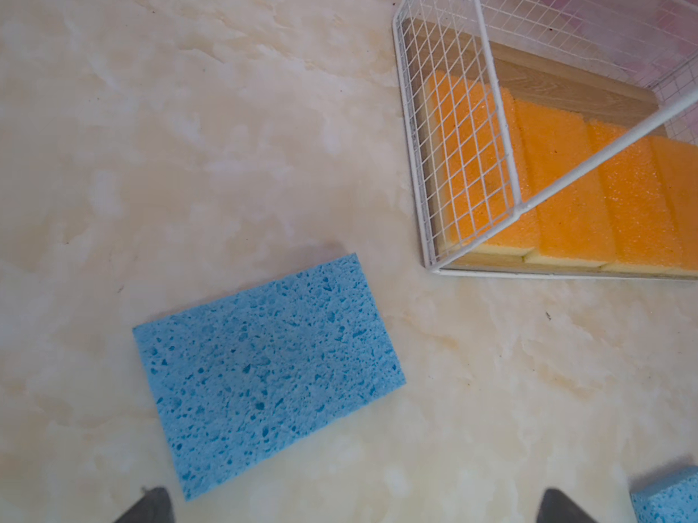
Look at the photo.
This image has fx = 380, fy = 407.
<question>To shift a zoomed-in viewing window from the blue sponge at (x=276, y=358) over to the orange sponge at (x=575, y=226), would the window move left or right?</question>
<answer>Right.</answer>
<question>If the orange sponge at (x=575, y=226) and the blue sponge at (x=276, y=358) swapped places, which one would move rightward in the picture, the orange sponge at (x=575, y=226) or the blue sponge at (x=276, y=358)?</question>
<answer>The blue sponge.</answer>
